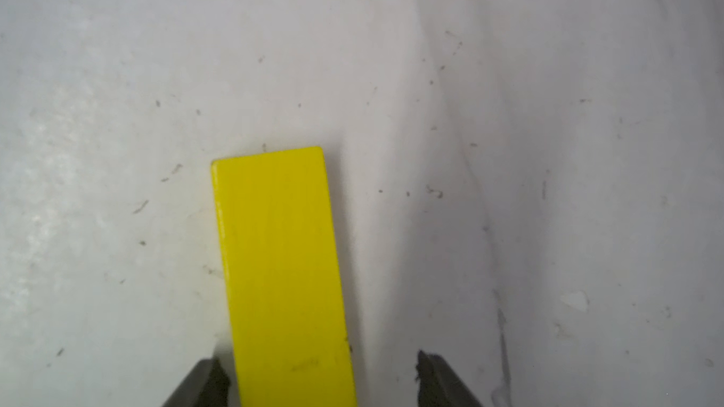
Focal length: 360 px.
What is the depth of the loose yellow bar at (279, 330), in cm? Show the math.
Physical span: about 2.8 cm
Endpoints: (232, 337), (345, 322)
Span in pixels = sqrt((345 - 232)^2 + (337 - 322)^2) = 114 px
Depth = focal length * physical span / span in pixels = 360 * 2.8 / 114 = 8.8 cm
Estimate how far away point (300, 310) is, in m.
0.091
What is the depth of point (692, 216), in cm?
13.8
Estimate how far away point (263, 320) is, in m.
0.089
